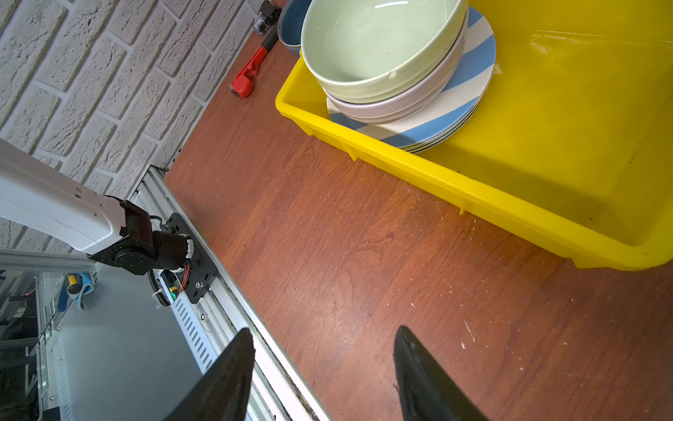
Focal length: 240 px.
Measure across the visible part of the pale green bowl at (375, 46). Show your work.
Actual size: about 14.0 cm
Edge pixels: (302, 51), (447, 51)
Apparent size = 447 - 302 = 145 px
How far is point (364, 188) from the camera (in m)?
0.339
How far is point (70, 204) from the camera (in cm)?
30.1
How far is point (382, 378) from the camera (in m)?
0.266
